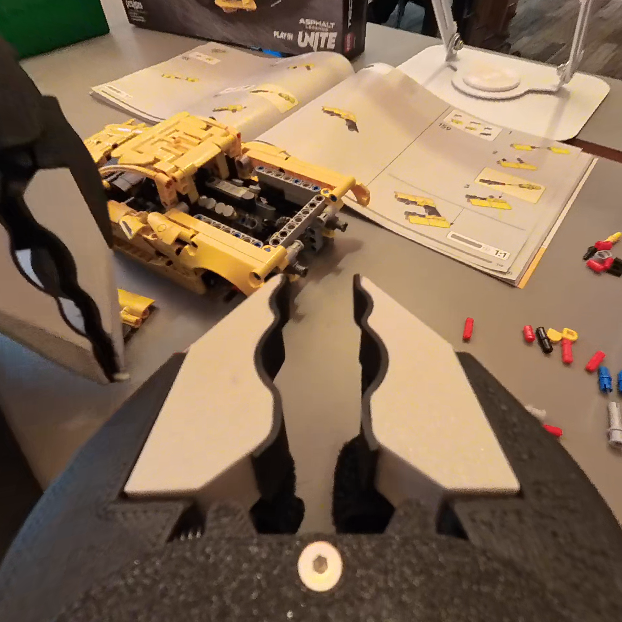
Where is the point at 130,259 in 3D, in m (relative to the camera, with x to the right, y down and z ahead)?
(-0.136, -0.038, 0.280)

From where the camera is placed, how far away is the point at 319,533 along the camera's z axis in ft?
0.535

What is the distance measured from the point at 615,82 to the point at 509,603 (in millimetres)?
574

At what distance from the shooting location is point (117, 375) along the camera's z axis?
0.633 feet

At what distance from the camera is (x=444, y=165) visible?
32.4cm

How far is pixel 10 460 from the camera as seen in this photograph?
0.601 feet

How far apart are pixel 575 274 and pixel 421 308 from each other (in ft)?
0.370

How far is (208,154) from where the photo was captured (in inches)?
9.38

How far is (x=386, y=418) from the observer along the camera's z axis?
75 mm

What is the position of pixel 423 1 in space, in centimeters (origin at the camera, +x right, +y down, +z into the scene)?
(61.0, -167.0, 196.3)

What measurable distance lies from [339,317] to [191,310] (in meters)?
0.099

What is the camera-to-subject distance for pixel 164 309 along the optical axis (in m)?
0.248

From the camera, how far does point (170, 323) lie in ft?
0.791

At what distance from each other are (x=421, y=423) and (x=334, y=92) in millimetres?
379

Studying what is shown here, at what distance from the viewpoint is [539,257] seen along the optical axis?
0.255m

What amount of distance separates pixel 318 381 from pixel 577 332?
0.535 ft

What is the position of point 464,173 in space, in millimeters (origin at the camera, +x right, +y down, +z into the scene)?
(136, -122, 317)

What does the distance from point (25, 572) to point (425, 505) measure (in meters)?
0.061
